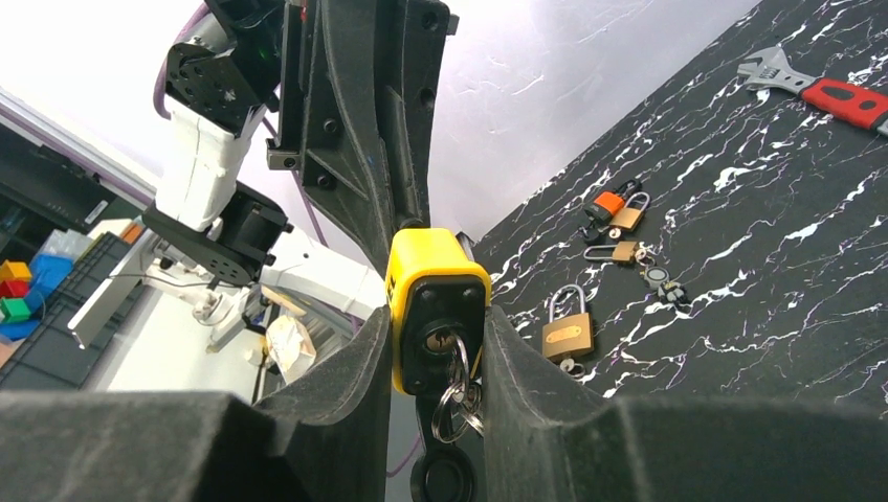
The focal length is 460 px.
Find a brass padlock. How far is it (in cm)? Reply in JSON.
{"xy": [569, 340], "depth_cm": 55.3}
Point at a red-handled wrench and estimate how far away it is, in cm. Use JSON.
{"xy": [856, 104], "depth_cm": 48.0}
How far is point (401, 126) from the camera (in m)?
0.20
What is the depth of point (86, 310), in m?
0.78
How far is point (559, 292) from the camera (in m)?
0.63
